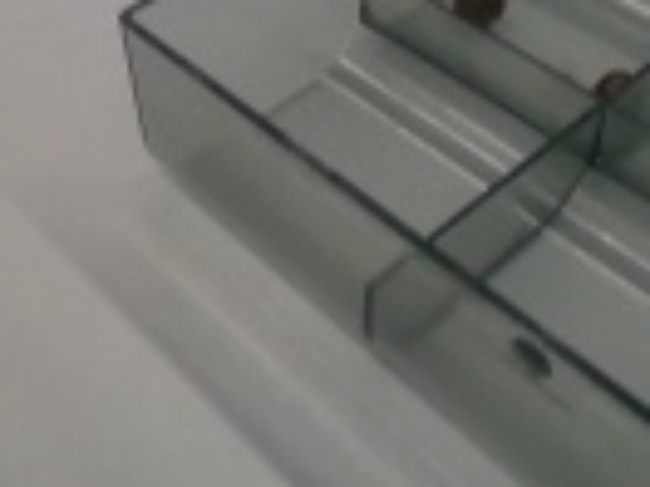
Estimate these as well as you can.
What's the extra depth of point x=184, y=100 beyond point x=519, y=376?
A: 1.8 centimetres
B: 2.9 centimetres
B
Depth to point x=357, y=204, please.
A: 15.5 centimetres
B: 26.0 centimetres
A
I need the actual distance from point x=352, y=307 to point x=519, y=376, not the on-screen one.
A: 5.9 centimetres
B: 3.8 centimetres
B
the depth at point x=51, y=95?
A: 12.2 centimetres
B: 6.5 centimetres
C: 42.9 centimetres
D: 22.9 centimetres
D
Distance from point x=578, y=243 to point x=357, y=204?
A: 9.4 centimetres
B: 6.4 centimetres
B
